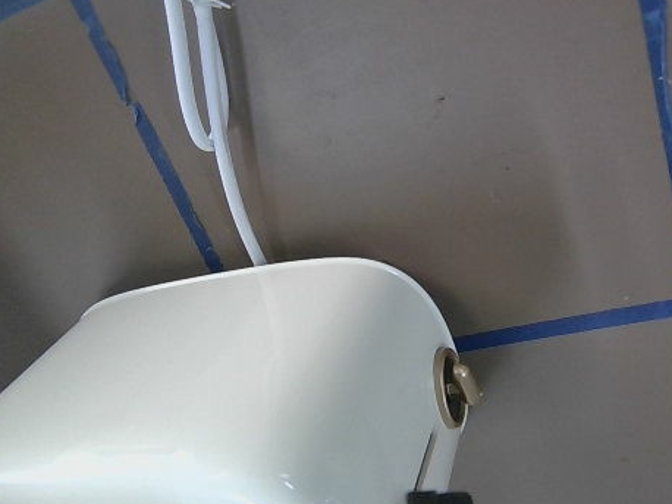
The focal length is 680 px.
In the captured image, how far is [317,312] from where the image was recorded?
29.5 cm

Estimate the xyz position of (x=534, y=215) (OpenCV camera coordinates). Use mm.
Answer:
(94, -18, 320)

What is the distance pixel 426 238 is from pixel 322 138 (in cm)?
7.1

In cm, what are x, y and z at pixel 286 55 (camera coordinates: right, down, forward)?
(-2.2, -9.0, 32.2)

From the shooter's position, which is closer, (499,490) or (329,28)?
(329,28)

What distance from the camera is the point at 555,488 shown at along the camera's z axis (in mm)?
390

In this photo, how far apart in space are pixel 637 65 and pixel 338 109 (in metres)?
0.133

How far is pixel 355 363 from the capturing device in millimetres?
270

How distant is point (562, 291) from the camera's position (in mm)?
333

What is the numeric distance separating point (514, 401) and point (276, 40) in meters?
0.225

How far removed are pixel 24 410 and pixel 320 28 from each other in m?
0.217

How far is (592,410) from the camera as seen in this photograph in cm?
35.9

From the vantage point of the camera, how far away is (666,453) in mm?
356

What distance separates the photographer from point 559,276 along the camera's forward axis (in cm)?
33.0

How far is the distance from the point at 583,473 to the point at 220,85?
0.947 feet

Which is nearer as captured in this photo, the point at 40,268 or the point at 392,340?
the point at 392,340

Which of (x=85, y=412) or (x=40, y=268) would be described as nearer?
(x=85, y=412)

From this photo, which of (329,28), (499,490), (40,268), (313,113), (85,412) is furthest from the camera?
(40,268)

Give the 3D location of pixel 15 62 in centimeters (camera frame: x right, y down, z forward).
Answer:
(-16.4, -9.7, 36.9)

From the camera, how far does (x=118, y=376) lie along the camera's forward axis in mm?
307

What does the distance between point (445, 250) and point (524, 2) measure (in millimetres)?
121

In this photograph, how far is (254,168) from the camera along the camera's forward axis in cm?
35.4

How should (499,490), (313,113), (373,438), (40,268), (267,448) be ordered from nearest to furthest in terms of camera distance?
1. (267,448)
2. (373,438)
3. (313,113)
4. (499,490)
5. (40,268)
